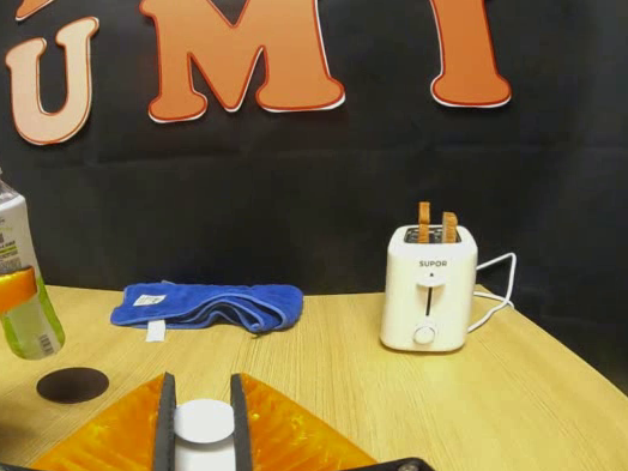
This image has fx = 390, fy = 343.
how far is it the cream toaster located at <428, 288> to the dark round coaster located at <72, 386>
18.3 in or so.
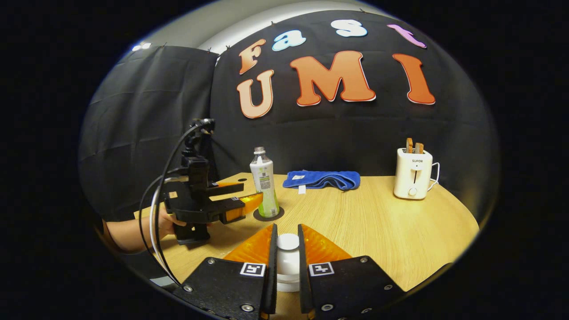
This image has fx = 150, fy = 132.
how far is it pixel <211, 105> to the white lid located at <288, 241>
50.3 in or so.
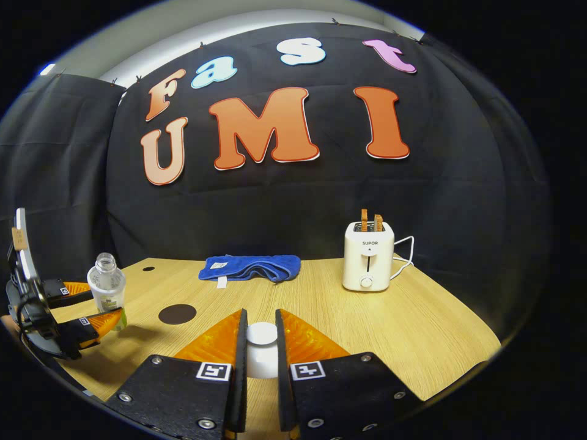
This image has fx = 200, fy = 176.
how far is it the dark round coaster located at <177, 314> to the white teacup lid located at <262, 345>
15.2 in or so.
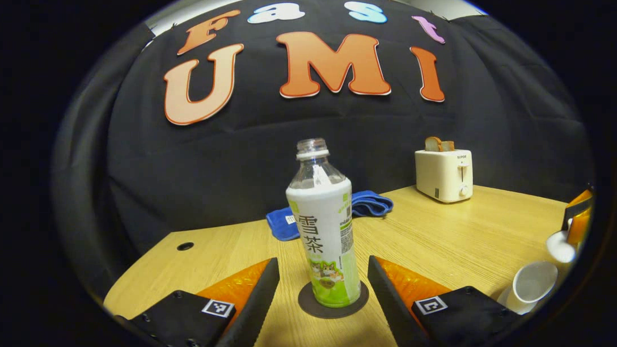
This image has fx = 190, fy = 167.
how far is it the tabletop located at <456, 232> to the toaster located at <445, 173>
8.4 in or so.
